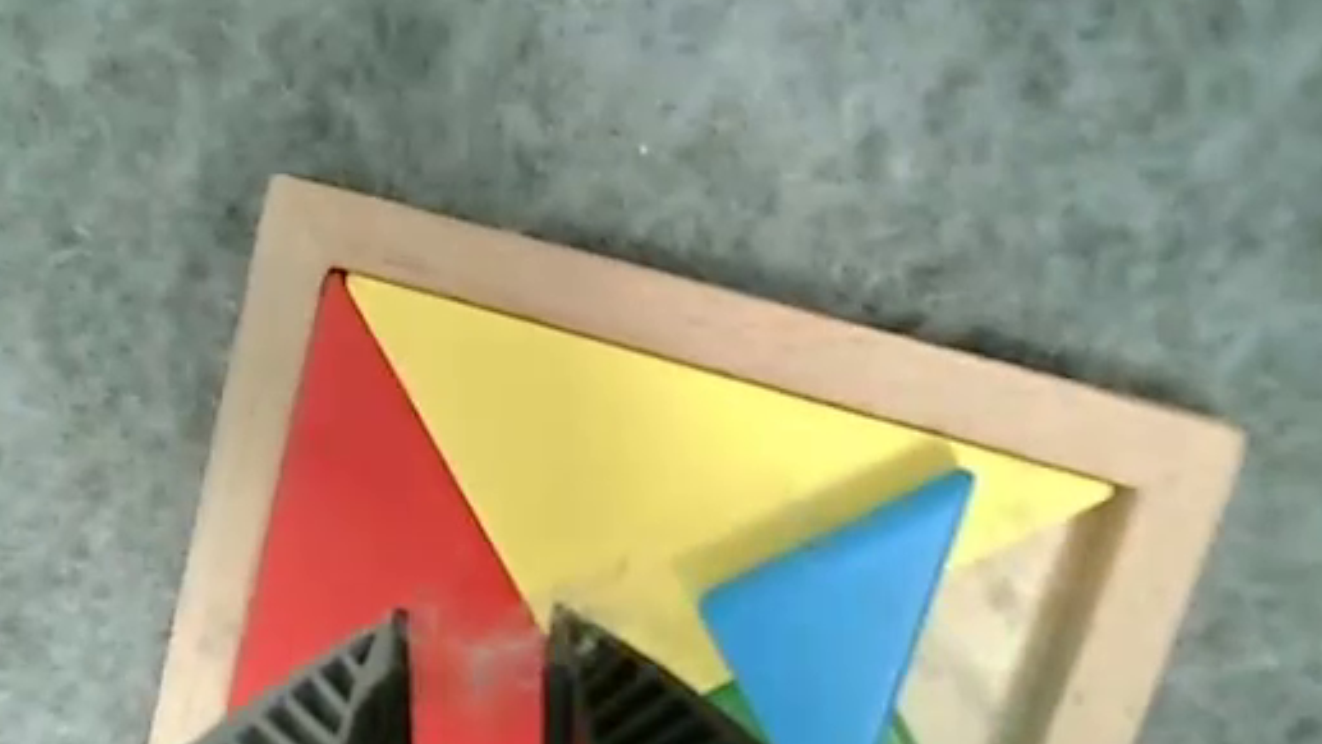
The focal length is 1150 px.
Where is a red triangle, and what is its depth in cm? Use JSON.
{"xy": [343, 522], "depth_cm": 15.0}
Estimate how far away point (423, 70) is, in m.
0.137
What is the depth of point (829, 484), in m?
0.139
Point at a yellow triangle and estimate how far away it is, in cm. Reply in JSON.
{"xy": [612, 448], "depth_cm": 14.2}
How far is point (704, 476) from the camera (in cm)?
14.1
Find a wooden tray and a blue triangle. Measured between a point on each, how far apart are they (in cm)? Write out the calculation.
Wooden tray: pixel (1187, 540), depth ≈ 13.4 cm
Blue triangle: pixel (829, 627), depth ≈ 14.1 cm
Difference across the image ≈ 4.1 cm
Depth difference = 14.1 - 13.4 = 0.7 cm
Straight-line distance = sqrt(difference across the image^2 + depth difference^2) = sqrt(4.1^2 + 0.7^2) = 4.2 cm
